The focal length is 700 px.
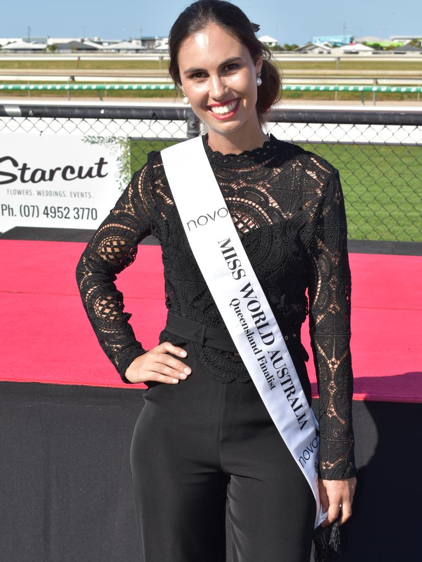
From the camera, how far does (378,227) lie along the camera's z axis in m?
7.24

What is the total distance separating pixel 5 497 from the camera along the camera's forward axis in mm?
2342

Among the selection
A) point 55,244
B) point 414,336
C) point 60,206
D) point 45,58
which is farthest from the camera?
point 45,58

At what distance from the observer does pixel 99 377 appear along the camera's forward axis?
2.37m

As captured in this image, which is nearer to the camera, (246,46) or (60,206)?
(246,46)

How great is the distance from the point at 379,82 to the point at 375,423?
26783 millimetres

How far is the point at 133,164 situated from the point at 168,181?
29.1ft

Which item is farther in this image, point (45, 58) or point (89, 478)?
point (45, 58)

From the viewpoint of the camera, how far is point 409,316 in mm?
3141

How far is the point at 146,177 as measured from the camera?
1603 mm

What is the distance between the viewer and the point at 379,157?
11789 mm

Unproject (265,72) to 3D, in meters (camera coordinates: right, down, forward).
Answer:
(0.13, -0.48, 1.61)

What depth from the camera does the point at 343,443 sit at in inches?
58.8

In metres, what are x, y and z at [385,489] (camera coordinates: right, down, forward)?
(0.56, 0.67, 2.23)

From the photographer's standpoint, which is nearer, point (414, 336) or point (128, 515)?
point (128, 515)

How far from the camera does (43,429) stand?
2.31 metres

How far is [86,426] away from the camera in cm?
229

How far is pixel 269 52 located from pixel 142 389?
113 centimetres

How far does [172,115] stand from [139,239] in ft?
11.3

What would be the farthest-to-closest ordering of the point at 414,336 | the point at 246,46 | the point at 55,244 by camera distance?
the point at 55,244
the point at 414,336
the point at 246,46

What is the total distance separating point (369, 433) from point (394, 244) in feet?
8.47

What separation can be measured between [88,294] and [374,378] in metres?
1.15

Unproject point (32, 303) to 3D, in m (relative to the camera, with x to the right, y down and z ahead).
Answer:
(-0.84, 0.10, 3.27)
